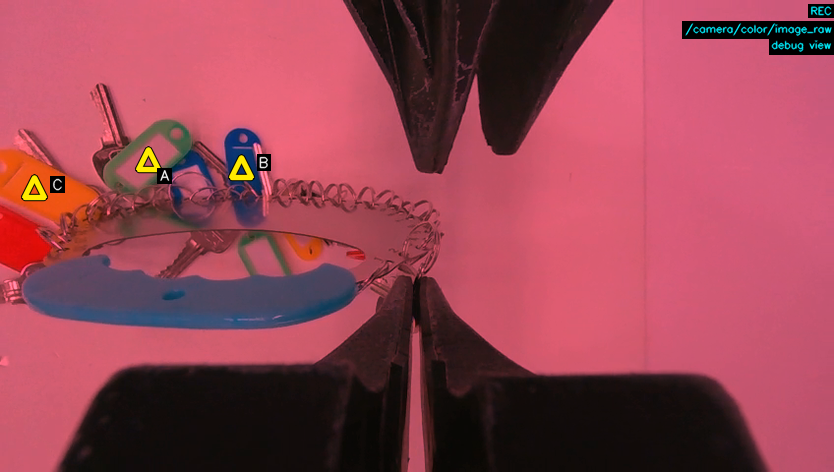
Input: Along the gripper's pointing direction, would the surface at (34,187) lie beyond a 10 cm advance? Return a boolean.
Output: false
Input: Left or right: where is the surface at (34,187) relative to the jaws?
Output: left
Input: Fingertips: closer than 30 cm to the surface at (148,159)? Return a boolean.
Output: true
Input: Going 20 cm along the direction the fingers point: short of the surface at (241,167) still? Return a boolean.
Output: false
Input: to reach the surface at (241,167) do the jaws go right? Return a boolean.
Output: false
